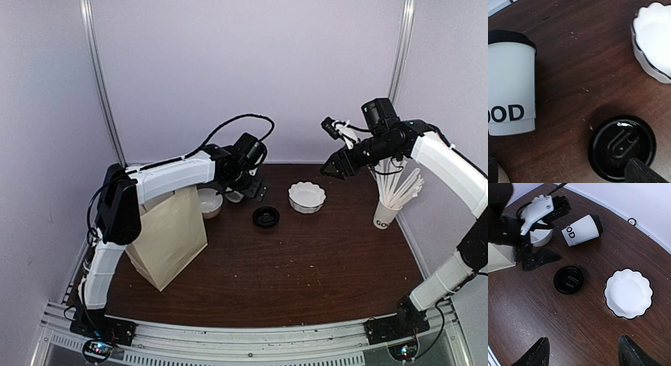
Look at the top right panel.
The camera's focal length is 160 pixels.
### Does the hand's line of travel pass the loose black lid at <622, 147> at a distance of 2 inches or less? True or false?
False.

### How far do the fingertips need to slide left or right to match up with the takeout coffee cup at <505, 91> (inches)? Just the number. Positive means right.
-2.4

### In camera terms, does the TCP go up or down to point at the takeout coffee cup at <505, 91>?
up

### Tell me how much farther the gripper must advance to line up with the takeout coffee cup at <505, 91>. (Unit: inches) Just the number.
3.4

### Along the approach vector, what's the offset from the TCP to the loose black lid at <622, 147> (inches)? Just the number.
3.1

